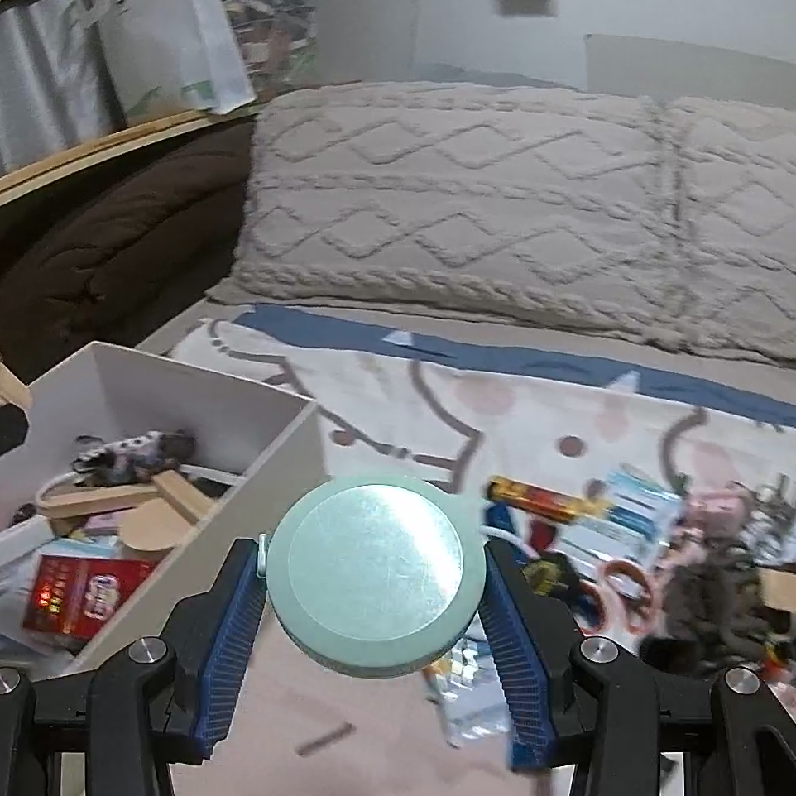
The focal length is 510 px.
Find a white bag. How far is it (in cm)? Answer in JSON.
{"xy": [167, 37], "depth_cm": 62.6}
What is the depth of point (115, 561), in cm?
27.1
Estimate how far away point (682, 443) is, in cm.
36.8
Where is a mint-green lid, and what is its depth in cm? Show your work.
Pixel: (374, 563)
Edges: (267, 582), (485, 572)
Span in pixels = √((485 − 267)² + (582 − 572)²) = 218 px
Real span ≈ 4.8 cm
Distance from the camera = focal length × real span / span in pixels = 510 × 4.8 / 218 = 11.2 cm
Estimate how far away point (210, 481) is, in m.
0.387
